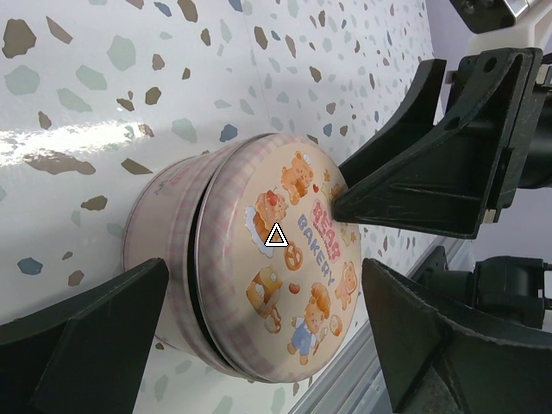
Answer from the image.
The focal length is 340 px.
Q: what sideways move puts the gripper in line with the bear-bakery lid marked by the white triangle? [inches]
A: Right by 0.2 inches.
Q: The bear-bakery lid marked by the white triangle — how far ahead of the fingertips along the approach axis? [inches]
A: 0.7 inches.
